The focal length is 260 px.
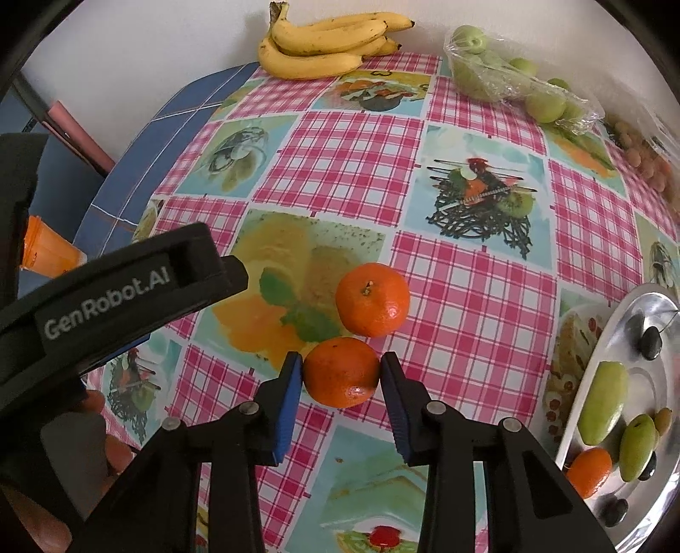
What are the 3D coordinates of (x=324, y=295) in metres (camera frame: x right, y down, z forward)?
(-0.009, 0.002, 0.166)

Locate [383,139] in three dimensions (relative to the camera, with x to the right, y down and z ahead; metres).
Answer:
(0.039, -0.131, 0.195)

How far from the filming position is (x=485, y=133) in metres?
0.177

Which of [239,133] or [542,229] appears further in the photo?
[239,133]

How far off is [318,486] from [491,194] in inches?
9.24

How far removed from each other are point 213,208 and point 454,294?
8.29 inches

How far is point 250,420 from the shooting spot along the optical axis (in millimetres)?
71

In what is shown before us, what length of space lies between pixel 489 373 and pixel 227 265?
0.507 ft

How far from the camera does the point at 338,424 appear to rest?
14.0 cm

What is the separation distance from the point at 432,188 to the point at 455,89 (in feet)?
0.550

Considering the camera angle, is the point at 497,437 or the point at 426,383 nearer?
the point at 497,437

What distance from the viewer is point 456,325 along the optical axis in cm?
14.3

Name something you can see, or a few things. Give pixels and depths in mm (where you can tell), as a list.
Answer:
- shiny metal tray [650, 306]
- checked tablecloth [475, 297]: 145 mm

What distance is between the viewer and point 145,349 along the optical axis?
0.604 ft

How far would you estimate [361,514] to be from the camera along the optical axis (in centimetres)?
11.7

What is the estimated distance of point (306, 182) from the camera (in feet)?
0.646

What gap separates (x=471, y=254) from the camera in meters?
0.153

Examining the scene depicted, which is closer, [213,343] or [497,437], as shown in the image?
[497,437]
